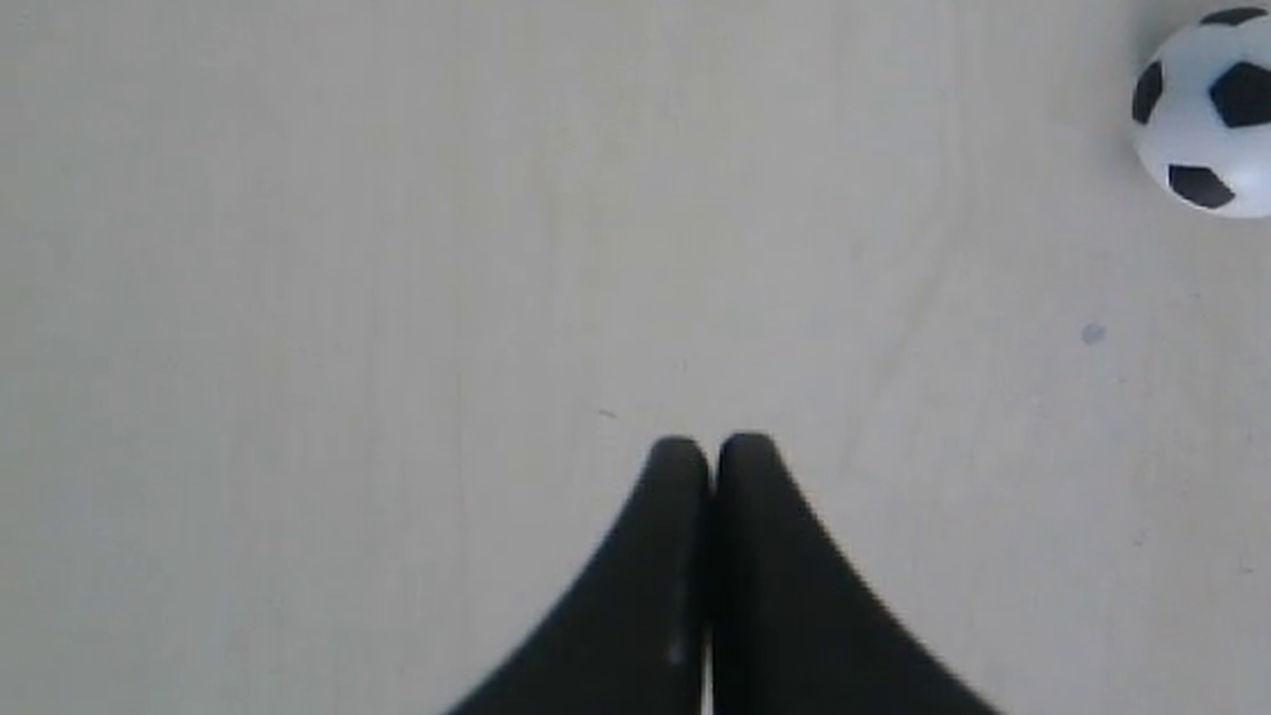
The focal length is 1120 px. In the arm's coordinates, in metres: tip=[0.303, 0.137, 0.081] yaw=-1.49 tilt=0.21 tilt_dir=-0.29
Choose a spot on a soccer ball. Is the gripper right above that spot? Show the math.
Soccer ball: pixel (1249, 105)
Spot straight below the gripper: (675, 311)
Offset right in the picture ~ 0.088 m
Offset up in the picture ~ 0.041 m
Picture right, in the arm's axes = (cos(yaw), sin(yaw)) = (cos(-1.49), sin(-1.49)) = (0.081, -0.997)
Picture up, in the arm's axes = (-sin(yaw), cos(yaw)) = (0.997, 0.081)
Move = offset right * picture right + offset up * picture up = 0.088 * (0.081, -0.997) + 0.041 * (0.997, 0.081) = (0.048, -0.084) m
Goal = tip + move = (0.303, 0.137) + (0.048, -0.084) = (0.351, 0.053) m
Length of the move = sqrt(0.048**2 + (-0.084)**2) = 0.097 m
Lined up (within 0.02 m)? 0.097 >= 0.02, so no
